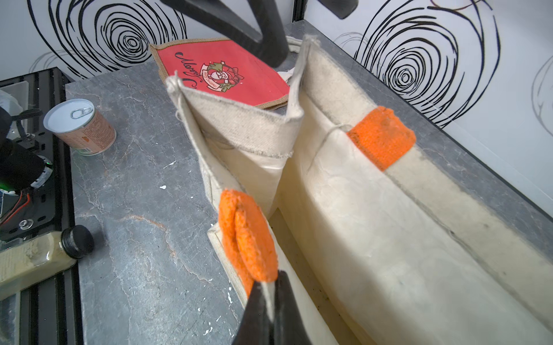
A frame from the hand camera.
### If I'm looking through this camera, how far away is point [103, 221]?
310mm.

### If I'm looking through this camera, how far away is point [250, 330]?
61mm.

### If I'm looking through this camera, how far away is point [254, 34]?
106mm.

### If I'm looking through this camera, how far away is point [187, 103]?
98mm.

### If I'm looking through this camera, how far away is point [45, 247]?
247mm.

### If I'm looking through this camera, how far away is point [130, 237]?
300mm.

